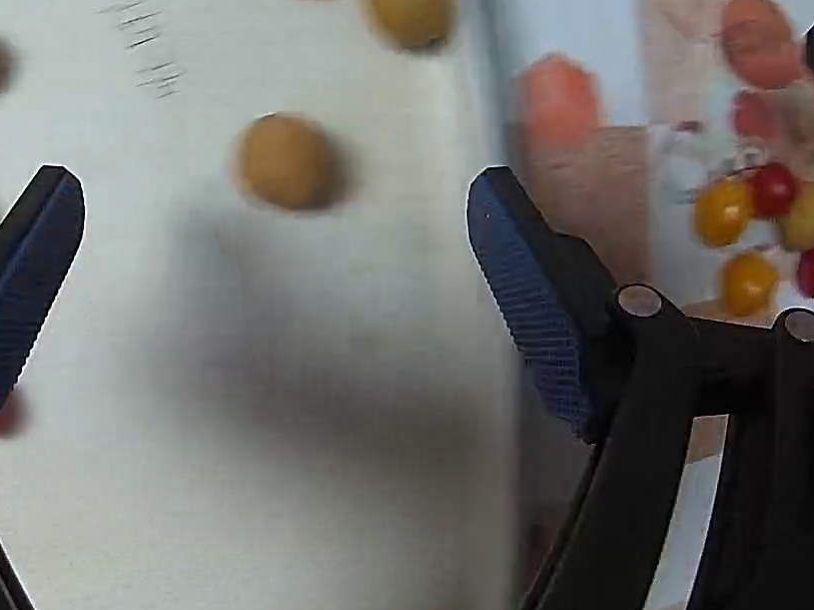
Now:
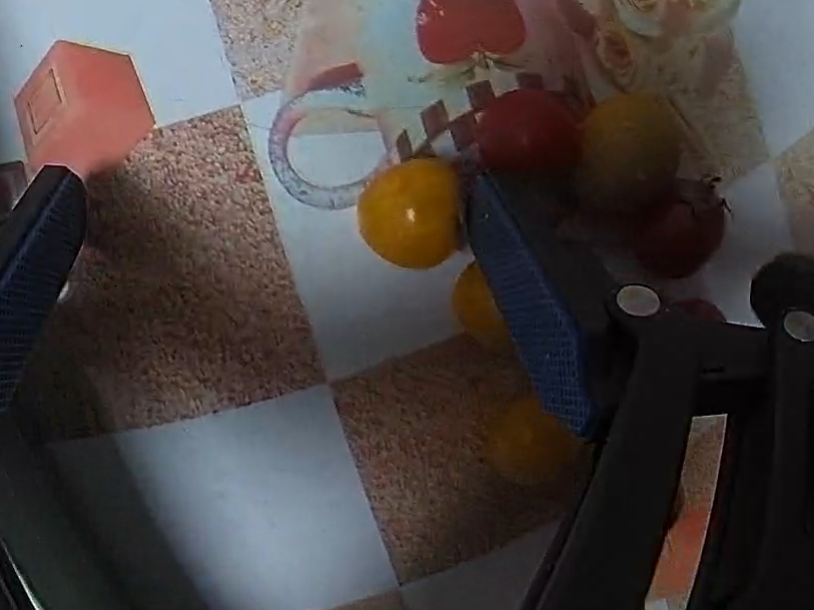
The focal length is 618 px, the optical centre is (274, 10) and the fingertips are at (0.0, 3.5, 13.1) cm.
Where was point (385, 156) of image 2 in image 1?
[704, 179]
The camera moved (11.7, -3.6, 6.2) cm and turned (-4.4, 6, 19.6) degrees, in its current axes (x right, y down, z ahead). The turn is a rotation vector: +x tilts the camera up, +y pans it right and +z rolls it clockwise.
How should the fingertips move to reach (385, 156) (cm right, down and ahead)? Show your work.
Same point in image 1: (704, 179)
Lens distortion: too large to triangulate
Depth ≈ 12.7 cm
Right of the camera = (x − centre x) × depth ÷ focal length = (385 − 274) × 12.7 ÷ 618 = 2.3 cm
Down from the camera = (y − centre y) × depth ÷ focal length = (156 − 10) × 12.7 ÷ 618 = 3.0 cm
From the fingertips = (right, down, depth) − fingertips = (2.3, 3.0, 12.7) − (0.0, 3.5, 13.1) = (2.3, -0.5, -0.4) cm
Between the fingers? maybe
